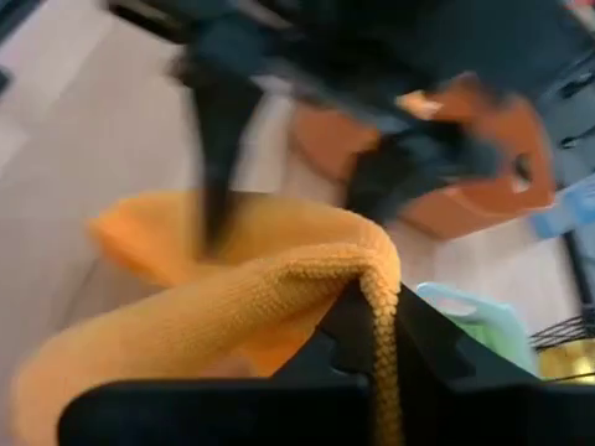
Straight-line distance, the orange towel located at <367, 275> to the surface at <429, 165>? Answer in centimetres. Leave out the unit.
9.6
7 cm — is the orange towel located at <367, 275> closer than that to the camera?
No
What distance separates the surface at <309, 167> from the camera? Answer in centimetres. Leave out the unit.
39.3
